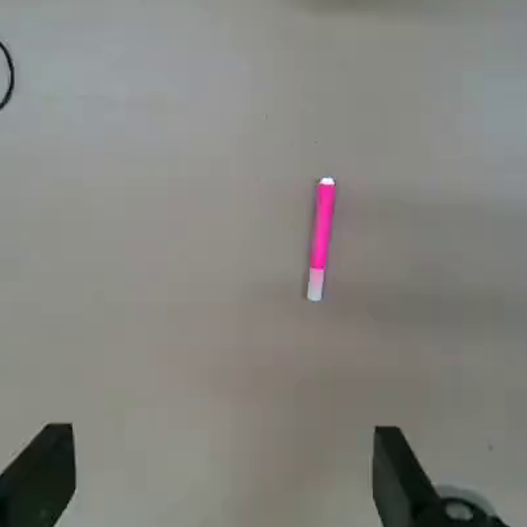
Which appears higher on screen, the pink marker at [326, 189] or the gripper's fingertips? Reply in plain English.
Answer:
The pink marker at [326, 189] is higher in the image.
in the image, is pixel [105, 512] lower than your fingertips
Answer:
Yes.
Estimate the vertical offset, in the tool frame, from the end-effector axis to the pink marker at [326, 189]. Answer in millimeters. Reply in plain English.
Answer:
The gripper's vertical error to the pink marker at [326, 189], expressed in its own frame, is 84 mm up.
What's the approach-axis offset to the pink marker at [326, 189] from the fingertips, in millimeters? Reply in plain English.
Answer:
Along where the gripper points, the separation between its tips and the pink marker at [326, 189] is 389 mm.
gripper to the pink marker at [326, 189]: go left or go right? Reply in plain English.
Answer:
To center on the pink marker at [326, 189], the arm must translate right.
